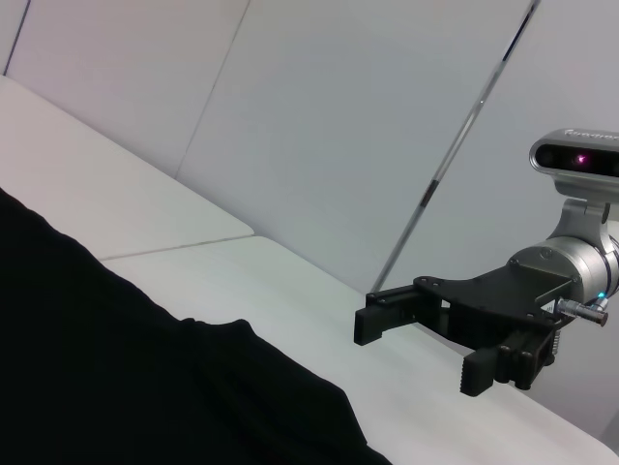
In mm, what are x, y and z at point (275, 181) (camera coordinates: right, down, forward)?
(-45, -86, 929)

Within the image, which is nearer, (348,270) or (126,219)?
(126,219)

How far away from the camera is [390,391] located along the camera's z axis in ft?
2.026

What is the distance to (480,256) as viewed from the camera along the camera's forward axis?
83.3 cm

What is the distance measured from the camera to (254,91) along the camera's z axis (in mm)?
925

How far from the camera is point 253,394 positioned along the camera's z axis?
47.2 cm

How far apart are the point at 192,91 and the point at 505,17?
0.484 metres

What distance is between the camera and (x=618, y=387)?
0.800m

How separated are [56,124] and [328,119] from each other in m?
0.433

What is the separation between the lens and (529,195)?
80.2 cm

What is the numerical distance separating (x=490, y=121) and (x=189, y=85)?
0.477 m

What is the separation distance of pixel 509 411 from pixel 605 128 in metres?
0.379

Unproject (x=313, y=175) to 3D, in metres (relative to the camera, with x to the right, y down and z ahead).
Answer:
(0.016, -0.092, 0.904)

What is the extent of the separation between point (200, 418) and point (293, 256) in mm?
499

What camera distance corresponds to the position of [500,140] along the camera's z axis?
805 mm

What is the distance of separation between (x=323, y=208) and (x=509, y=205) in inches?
10.51

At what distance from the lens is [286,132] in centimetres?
91.2

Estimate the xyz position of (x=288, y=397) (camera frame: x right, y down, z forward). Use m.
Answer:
(-0.012, 0.133, 0.485)

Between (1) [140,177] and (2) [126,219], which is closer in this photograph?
(2) [126,219]

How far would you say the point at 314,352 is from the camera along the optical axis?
620 mm
